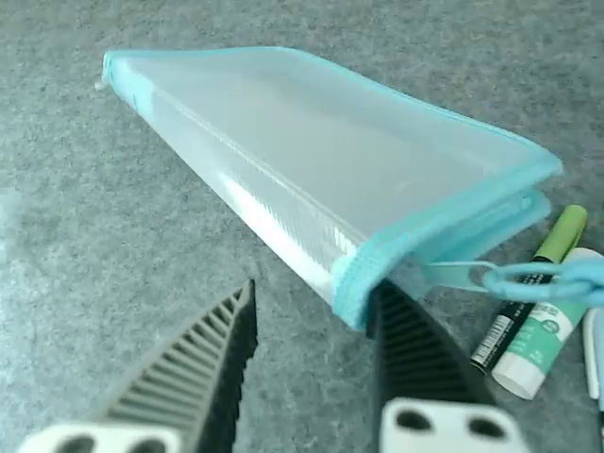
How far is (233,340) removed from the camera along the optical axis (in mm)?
100

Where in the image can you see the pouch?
(311, 142)

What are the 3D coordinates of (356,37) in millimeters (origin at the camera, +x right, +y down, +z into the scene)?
(35, -107, 249)

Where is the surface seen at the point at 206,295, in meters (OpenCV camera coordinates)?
(-0.041, 0.034, 0.200)

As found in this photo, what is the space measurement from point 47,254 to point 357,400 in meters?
0.160

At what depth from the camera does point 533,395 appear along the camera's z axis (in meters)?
0.177

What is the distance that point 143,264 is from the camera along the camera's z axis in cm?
20.5

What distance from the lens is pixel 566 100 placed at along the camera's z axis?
0.220 meters

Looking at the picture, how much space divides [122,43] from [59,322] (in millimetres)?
171

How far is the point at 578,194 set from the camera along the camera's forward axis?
20.8cm

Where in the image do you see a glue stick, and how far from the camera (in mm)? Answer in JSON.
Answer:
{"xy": [538, 334], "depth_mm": 180}

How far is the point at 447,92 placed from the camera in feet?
0.746

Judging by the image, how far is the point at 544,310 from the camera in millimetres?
183

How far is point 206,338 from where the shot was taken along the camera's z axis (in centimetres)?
10.0

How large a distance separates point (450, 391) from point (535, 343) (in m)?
0.119
